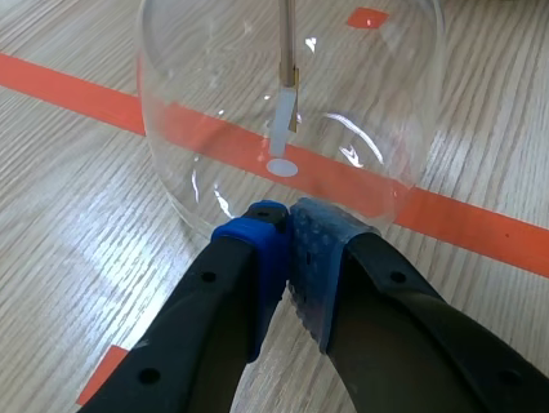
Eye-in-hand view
I'd like the distance from the camera to the spot at column 93, row 284.
0.171 meters
How much further from the camera does the spot at column 22, row 112 appear to be than the spot at column 397, row 262?
0.115 meters
At what distance from the camera does the spot at column 277, row 198 appear?
0.187 meters
Does the spot at column 428, row 187 or the spot at column 450, row 69 sit farther from the camera?
the spot at column 450, row 69
